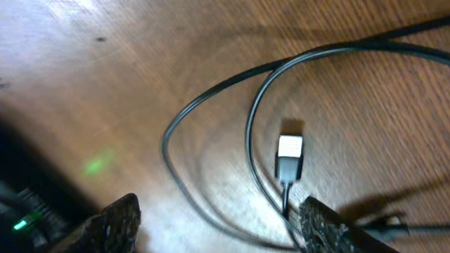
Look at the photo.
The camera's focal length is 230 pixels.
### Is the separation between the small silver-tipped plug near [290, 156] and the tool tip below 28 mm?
no

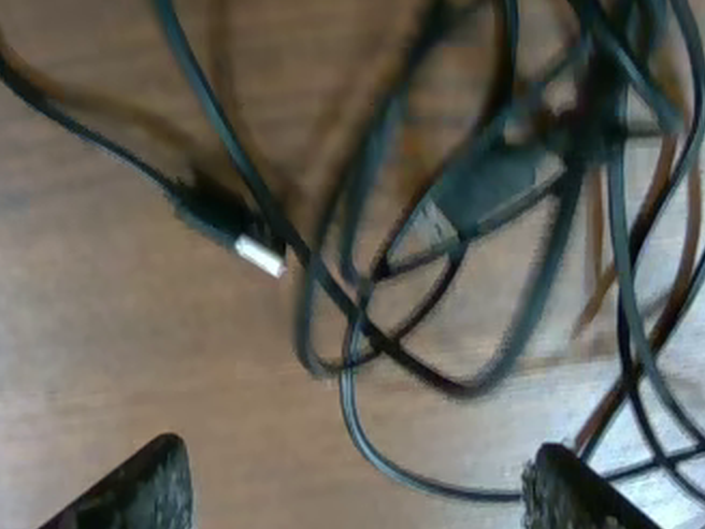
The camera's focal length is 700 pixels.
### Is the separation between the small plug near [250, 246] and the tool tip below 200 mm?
yes

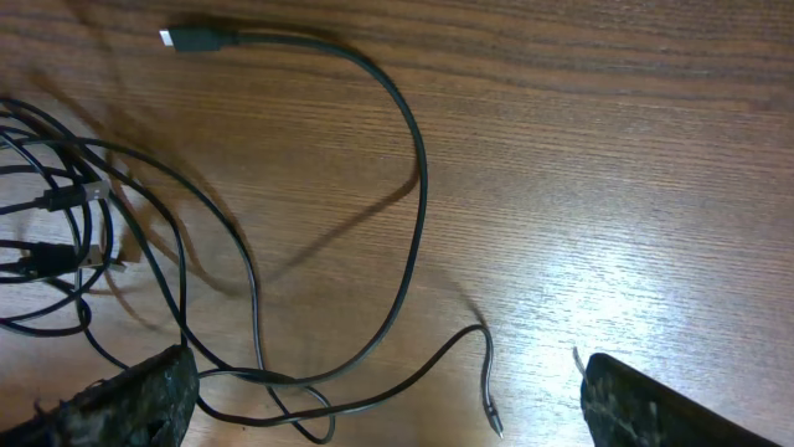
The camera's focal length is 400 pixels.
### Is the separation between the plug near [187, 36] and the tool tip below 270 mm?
yes

